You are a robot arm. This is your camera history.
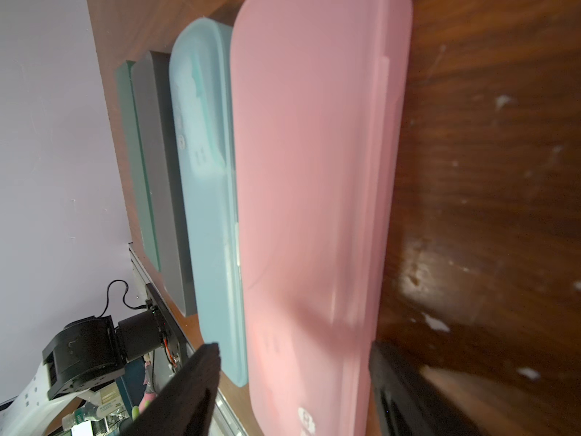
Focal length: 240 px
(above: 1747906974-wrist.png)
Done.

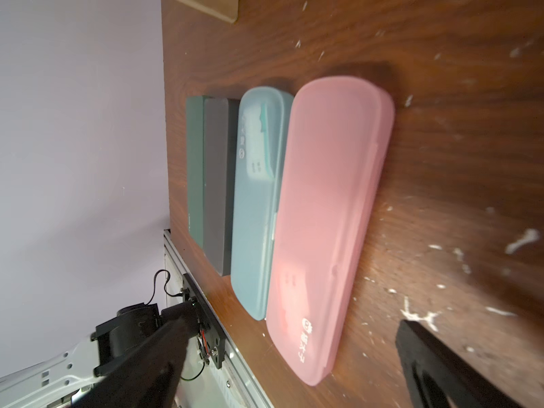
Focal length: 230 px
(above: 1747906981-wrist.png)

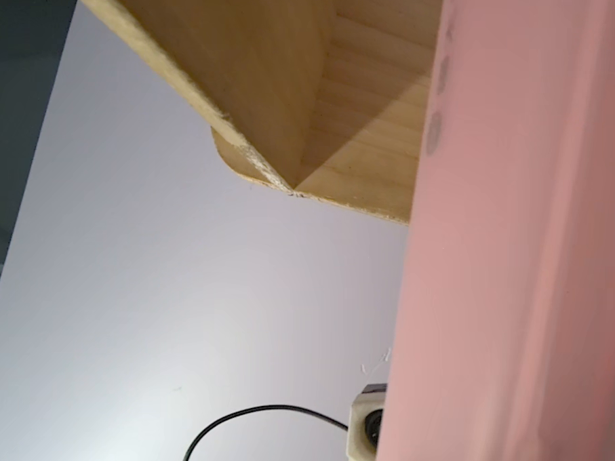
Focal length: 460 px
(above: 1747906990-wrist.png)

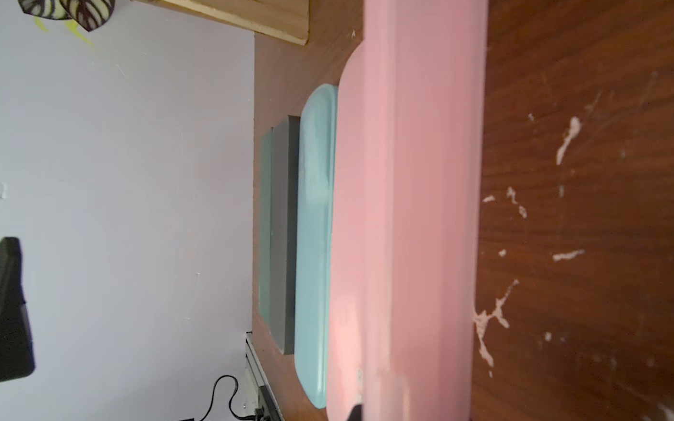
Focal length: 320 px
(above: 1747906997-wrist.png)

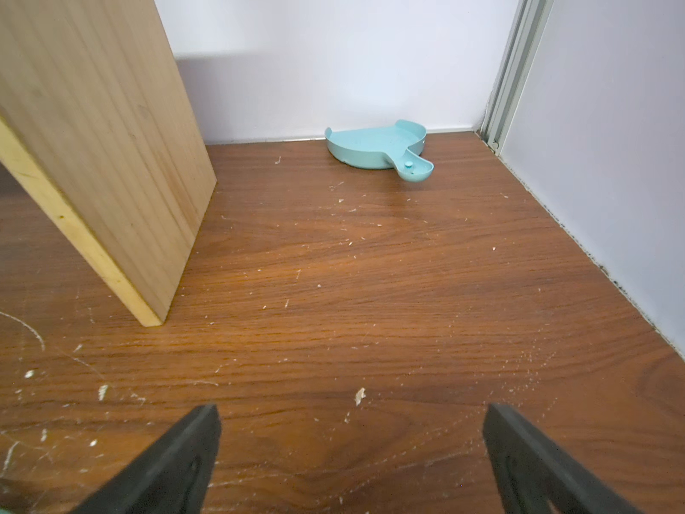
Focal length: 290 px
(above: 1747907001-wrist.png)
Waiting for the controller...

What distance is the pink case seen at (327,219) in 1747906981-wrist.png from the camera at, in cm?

15.5

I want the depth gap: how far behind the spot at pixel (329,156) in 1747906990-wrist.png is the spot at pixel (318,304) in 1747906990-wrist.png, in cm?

38.7

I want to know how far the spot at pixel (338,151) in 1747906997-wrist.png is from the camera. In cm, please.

20.6

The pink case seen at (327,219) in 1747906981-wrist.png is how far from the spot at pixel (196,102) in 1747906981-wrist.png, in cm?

24.8

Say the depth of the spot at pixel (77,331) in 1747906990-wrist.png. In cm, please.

81.2

